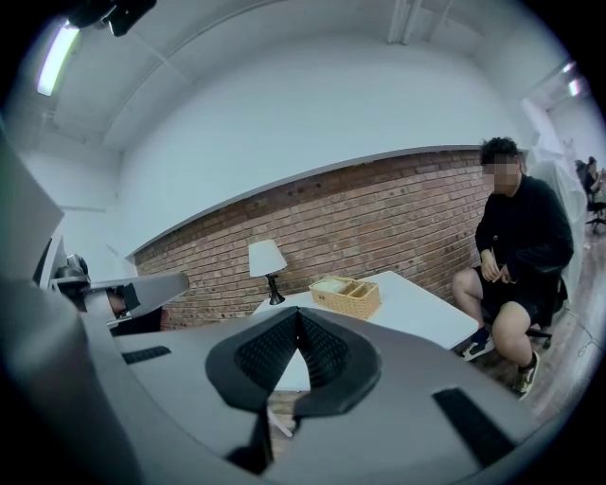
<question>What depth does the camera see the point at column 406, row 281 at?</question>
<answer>The point at column 406, row 281 appears at a camera distance of 58.1cm.</answer>
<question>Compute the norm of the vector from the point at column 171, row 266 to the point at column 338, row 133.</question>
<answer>Going straight from the point at column 171, row 266 to the point at column 338, row 133 covers 181.1cm.</answer>
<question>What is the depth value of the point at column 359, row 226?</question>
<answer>The camera sees the point at column 359, row 226 at a depth of 86.1cm.</answer>
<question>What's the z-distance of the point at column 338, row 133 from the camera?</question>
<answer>The estimated depth of the point at column 338, row 133 from the camera is 72.3cm.</answer>
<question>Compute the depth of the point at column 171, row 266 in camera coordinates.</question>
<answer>The camera sees the point at column 171, row 266 at a depth of 113.1cm.</answer>
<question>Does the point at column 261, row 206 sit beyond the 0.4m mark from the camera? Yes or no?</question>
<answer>yes</answer>
